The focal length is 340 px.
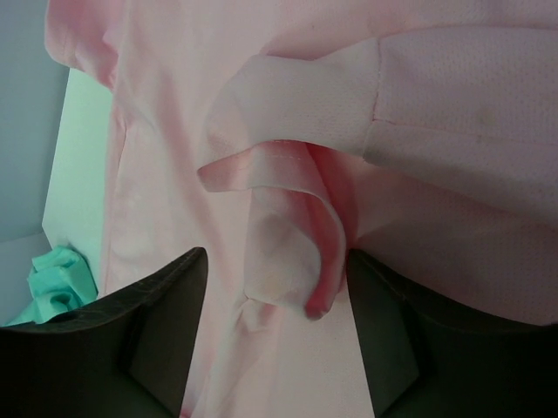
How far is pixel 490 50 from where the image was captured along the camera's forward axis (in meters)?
0.098

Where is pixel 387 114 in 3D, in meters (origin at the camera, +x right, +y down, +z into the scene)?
(0.035, -0.030, 0.109)

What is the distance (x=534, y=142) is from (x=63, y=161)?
19.74 inches

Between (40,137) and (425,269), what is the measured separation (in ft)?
1.588

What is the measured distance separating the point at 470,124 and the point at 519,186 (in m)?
0.023

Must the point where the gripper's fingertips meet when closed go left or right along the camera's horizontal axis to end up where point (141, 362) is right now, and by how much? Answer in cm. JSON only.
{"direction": "left", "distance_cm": 3.0}

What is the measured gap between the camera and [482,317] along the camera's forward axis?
7.2cm

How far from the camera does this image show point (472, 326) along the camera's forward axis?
2.51 inches

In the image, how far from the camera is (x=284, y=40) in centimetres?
14.8

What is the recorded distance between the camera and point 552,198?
3.75 inches

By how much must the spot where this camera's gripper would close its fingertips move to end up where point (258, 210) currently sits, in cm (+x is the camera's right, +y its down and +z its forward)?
(-0.6, -1.8, 0.7)

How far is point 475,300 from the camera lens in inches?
4.73

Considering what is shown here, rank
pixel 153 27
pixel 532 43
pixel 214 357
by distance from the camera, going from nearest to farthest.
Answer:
1. pixel 532 43
2. pixel 153 27
3. pixel 214 357

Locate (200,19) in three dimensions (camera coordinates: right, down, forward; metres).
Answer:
(-0.041, -0.101, 0.183)

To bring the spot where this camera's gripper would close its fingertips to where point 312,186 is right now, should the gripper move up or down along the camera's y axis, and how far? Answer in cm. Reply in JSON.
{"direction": "up", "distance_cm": 2.7}

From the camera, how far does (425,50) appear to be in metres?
0.108

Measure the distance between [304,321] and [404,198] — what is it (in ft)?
0.307

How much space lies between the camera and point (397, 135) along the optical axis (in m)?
0.109

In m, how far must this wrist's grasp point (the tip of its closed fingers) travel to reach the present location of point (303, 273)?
0.018

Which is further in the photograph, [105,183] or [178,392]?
[105,183]

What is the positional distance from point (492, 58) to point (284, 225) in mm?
92

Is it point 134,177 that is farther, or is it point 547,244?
point 134,177

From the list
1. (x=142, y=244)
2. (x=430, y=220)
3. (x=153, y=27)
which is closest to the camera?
(x=430, y=220)

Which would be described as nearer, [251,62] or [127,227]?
[251,62]

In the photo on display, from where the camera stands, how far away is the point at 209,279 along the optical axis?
0.251 m

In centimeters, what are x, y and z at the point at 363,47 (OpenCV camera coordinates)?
(3.0, -5.6, 11.9)

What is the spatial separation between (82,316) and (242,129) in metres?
0.094
